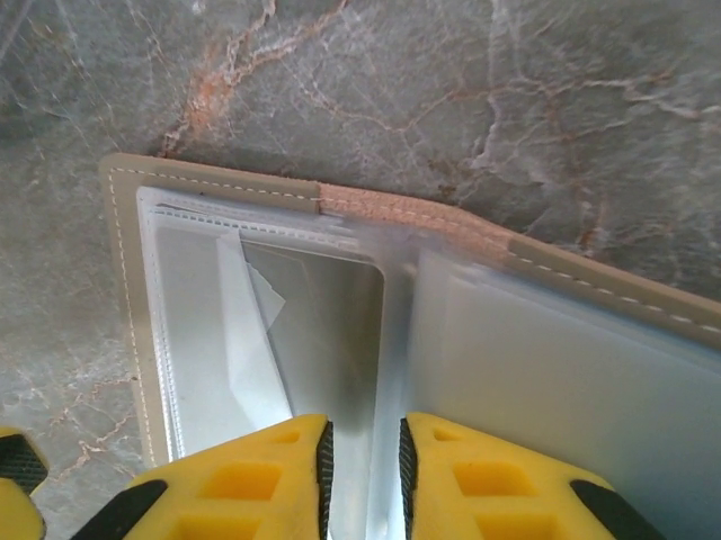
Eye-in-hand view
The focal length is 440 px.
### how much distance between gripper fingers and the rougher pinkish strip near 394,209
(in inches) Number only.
1.9

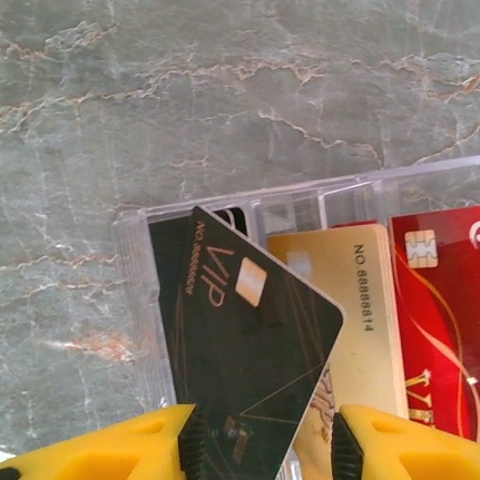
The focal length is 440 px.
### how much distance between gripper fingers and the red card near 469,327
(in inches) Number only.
2.6

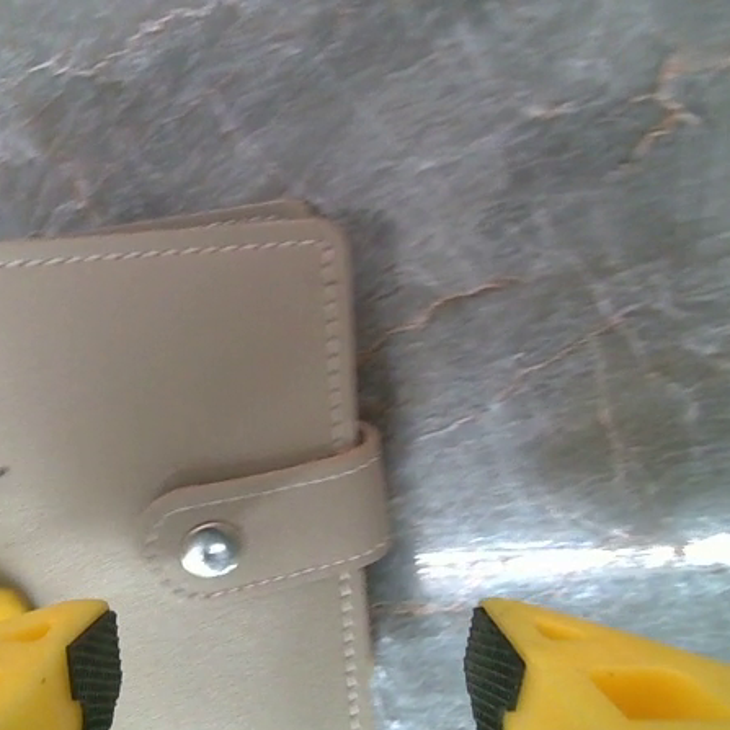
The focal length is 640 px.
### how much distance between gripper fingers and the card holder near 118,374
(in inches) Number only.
1.9

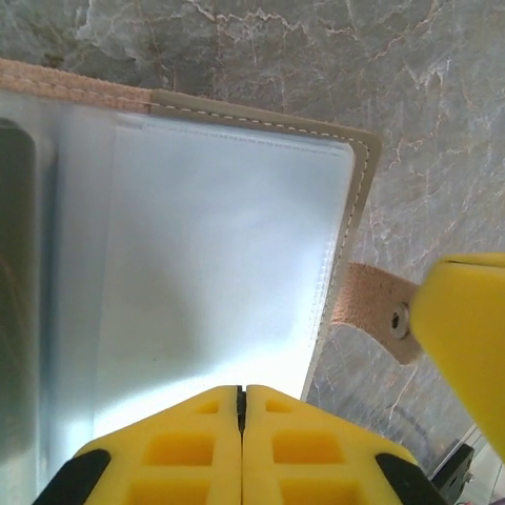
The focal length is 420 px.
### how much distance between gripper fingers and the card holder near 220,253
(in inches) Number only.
1.4

